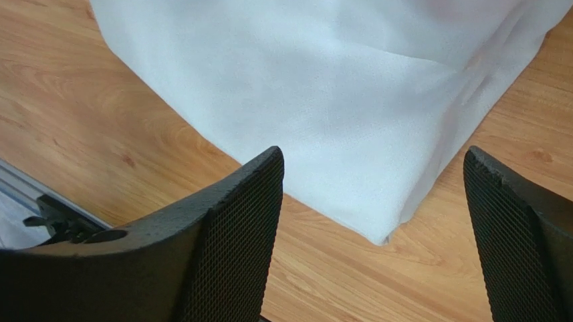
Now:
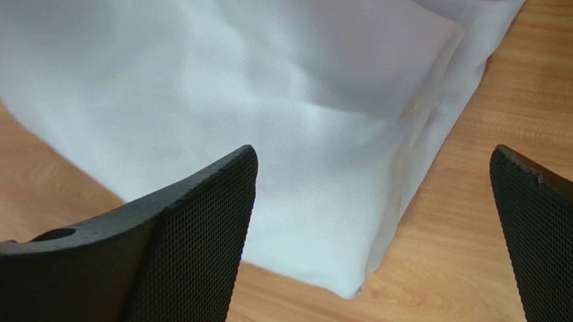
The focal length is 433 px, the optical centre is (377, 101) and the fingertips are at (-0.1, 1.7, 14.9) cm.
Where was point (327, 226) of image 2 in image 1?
[373, 166]
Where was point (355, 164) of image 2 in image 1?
[411, 110]
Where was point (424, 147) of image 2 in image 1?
[473, 109]
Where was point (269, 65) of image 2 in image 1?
[351, 11]
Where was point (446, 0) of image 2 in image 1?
out of view
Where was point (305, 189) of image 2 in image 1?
[361, 128]
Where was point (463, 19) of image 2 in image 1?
out of view
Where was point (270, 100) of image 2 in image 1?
[343, 43]
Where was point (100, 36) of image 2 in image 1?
out of view
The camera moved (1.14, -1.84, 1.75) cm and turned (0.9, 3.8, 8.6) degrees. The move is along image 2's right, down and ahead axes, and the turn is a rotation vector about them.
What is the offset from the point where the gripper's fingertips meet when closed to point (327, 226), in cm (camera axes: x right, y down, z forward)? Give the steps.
Same point in image 1: (373, 166)
Lens distortion: small
Without the rotation = (373, 166) rotated by (-0.9, -3.8, -8.6) degrees = (355, 175)
Shift in y = 175 - 226 = -51 px
Pixels from centre = 175 - 101 = 74 px
Depth = (focal length · move down - pixels from centre · move ahead) / shift = (433 · (-1.84) - 74 · 1.75) / (-51) = (-796.72 - 129.5) / (-51) = -926.22 / (-51) = 18.2 cm
Right of the camera = (x - centre x) · depth / focal length = (327 - 377) · 18.2 / 433 = -2.1 cm
Down from the camera = (y - centre y) · depth / focal length = (226 - 101) · 18.2 / 433 = 5.3 cm
Offset = (right, down, depth) - fingertips = (-2.1, 5.3, 18.2) - (-0.1, 1.7, 14.9) = (-2.0, 3.6, 3.3) cm
If I closed now, would that point be between the fingertips? no
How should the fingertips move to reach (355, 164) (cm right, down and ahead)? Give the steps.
Same point in image 1: (411, 110)
Lens distortion: small
Without the rotation = (411, 110) rotated by (-0.9, -3.8, -8.6) degrees = (384, 114)
Shift in y = 114 - 164 = -50 px
Pixels from centre = 114 - 101 = 13 px
Depth = (focal length · move down - pixels from centre · move ahead) / shift = (433 · (-1.84) - 13 · 1.75) / (-50) = (-796.72 - 22.75) / (-50) = -819.47 / (-50) = 16.4 cm
Right of the camera = (x - centre x) · depth / focal length = (355 - 377) · 16.4 / 433 = -0.8 cm
Down from the camera = (y - centre y) · depth / focal length = (164 - 101) · 16.4 / 433 = 2.4 cm
Offset = (right, down, depth) - fingertips = (-0.8, 2.4, 16.4) - (-0.1, 1.7, 14.9) = (-0.7, 0.7, 1.5) cm
If I closed now, would that point be between the fingertips? maybe
